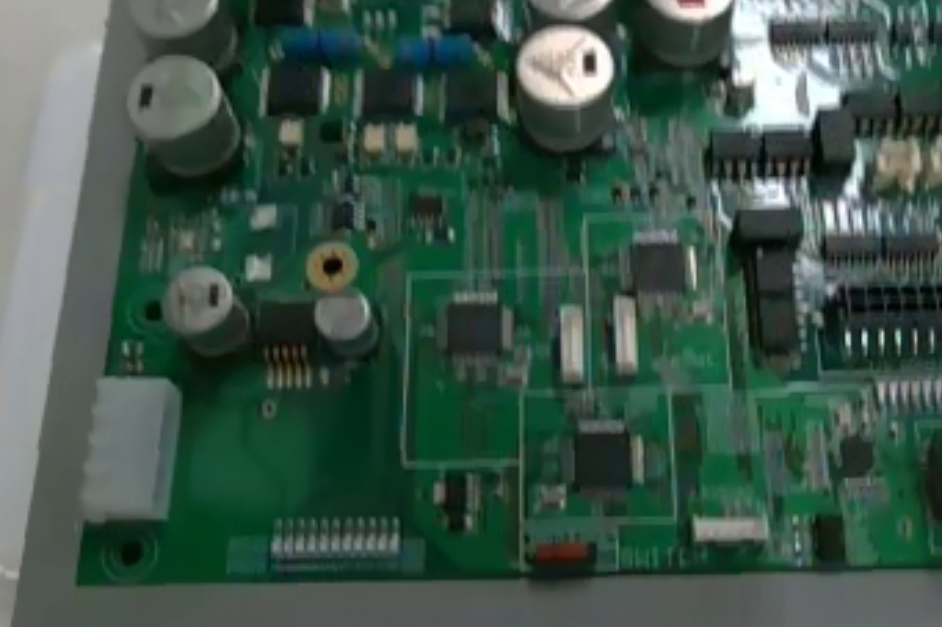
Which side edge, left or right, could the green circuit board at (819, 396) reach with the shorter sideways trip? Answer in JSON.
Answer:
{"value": "right"}
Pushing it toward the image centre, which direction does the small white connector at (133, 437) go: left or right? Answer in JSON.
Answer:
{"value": "right"}
